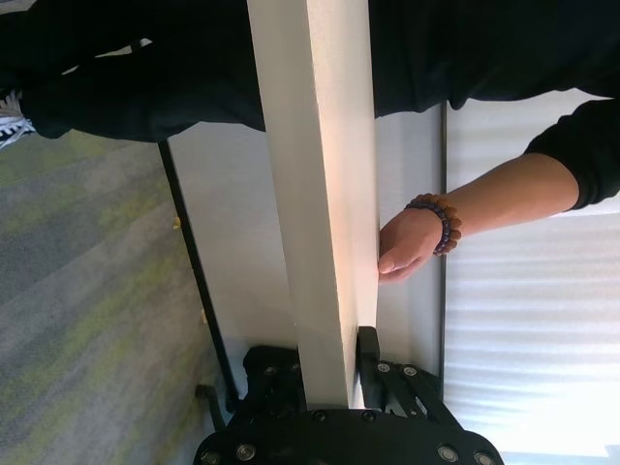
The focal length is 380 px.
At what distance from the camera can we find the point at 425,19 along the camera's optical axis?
459 mm

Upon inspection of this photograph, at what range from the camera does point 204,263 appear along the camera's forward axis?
144.3 centimetres

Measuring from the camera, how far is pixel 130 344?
1099 millimetres

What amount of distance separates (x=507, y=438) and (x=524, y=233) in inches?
38.49

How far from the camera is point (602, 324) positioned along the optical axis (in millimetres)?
1383

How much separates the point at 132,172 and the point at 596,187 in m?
1.11

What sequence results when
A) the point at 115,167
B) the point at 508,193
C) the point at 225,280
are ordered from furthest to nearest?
the point at 225,280
the point at 115,167
the point at 508,193

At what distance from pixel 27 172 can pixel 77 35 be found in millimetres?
358

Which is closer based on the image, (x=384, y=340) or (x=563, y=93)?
(x=563, y=93)

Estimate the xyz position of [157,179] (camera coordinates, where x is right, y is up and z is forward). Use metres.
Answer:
(-0.502, 0.185, 1.233)

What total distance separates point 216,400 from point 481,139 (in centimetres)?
135.2

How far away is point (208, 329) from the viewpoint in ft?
5.11

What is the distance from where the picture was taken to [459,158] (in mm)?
1227

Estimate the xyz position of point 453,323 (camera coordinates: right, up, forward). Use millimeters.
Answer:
(543, -330, 1458)

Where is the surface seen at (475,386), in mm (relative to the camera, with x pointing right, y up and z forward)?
(673, -616, 1565)

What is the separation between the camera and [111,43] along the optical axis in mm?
614

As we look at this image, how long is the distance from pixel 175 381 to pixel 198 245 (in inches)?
18.93

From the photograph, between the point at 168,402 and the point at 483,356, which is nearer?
the point at 168,402

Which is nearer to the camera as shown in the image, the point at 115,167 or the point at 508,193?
the point at 508,193

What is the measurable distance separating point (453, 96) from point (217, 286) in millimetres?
1169

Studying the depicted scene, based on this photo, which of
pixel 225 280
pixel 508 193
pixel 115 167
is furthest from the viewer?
pixel 225 280

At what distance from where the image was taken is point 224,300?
1.50 metres

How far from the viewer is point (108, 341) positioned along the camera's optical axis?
1.01 meters
